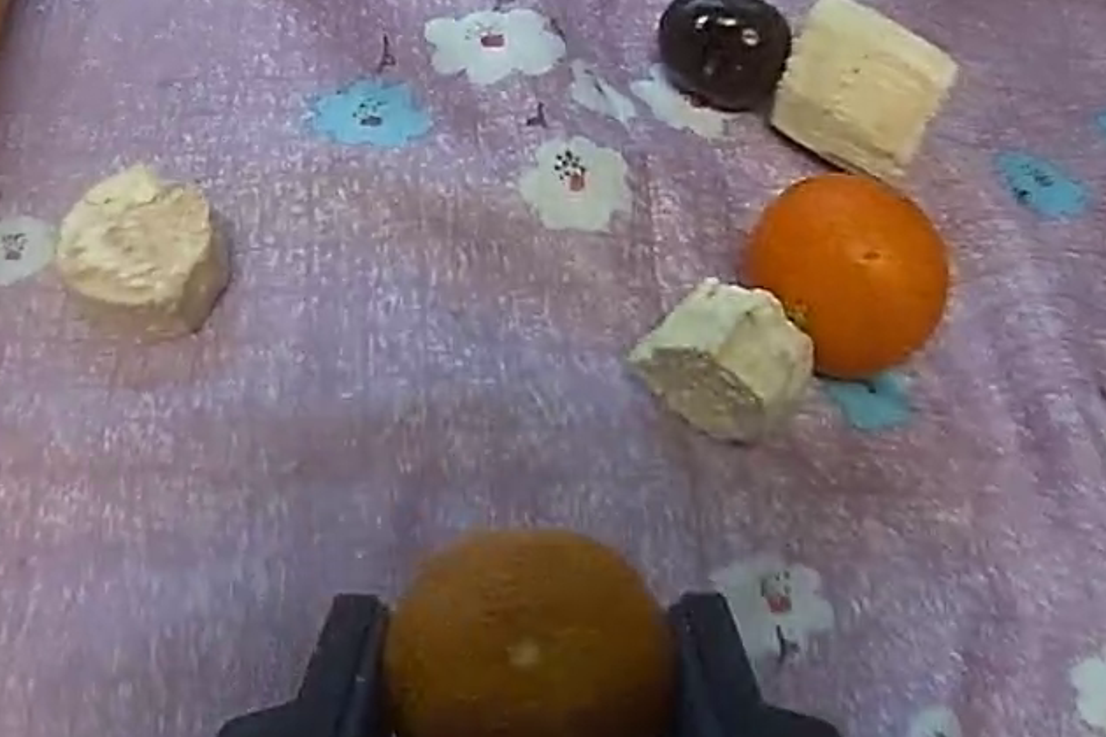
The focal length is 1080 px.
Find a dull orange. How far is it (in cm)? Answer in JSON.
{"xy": [532, 674], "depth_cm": 10.0}
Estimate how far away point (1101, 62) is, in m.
0.263
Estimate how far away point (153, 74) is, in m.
0.202
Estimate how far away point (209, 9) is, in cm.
21.5
